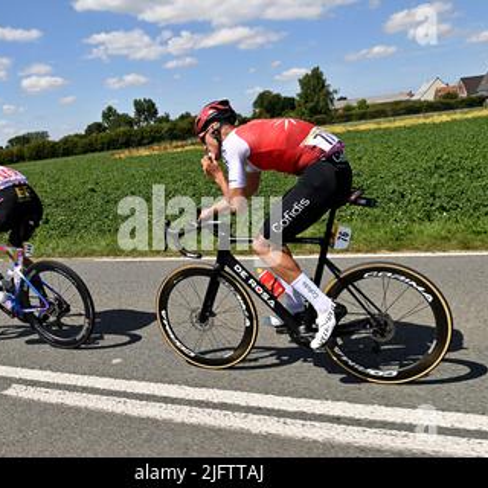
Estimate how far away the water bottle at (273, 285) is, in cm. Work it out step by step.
Edge pixels: (259, 269), (283, 293)
Real span ≈ 25.6 cm
Apparent span = √((283 − 259)² + (293 − 269)²) = 34 px
Focal length ≈ 510 px
Depth = focal length × real span ÷ apparent span = 510 × 25.6 ÷ 34 = 384.0 cm
